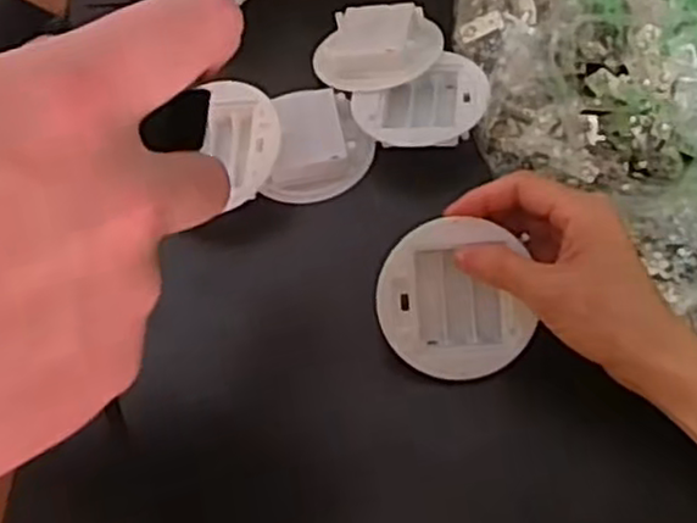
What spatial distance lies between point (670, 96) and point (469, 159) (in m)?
0.141

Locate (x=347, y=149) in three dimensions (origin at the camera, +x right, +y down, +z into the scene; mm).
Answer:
(0, -71, 526)

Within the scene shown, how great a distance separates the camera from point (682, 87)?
53.8 cm

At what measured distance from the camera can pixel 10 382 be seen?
0.611 ft

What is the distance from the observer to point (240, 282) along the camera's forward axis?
0.568 meters

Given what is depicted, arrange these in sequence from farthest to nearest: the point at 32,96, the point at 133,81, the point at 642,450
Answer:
1. the point at 642,450
2. the point at 133,81
3. the point at 32,96

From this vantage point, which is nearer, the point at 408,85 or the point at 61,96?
the point at 61,96

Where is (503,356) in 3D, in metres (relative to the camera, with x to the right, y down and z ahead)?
(0.085, 0.052, 0.453)

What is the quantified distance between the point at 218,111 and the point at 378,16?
124 mm

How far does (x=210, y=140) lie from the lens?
20.83 inches

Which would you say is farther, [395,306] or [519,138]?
[519,138]

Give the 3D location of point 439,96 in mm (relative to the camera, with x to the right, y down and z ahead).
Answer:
(60, -108, 544)

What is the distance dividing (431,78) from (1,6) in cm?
31.9

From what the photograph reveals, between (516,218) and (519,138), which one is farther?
(519,138)

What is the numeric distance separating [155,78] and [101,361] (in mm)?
71

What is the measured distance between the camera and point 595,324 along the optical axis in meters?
0.399

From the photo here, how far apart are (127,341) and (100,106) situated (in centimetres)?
5.7

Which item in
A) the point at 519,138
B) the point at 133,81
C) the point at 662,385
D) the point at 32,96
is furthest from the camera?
the point at 519,138

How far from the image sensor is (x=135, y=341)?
21.5 centimetres

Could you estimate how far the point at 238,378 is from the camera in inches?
22.20

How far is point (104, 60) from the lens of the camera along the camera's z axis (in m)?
0.203

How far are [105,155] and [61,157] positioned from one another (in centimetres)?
1.2

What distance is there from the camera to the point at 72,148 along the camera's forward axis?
19.2cm
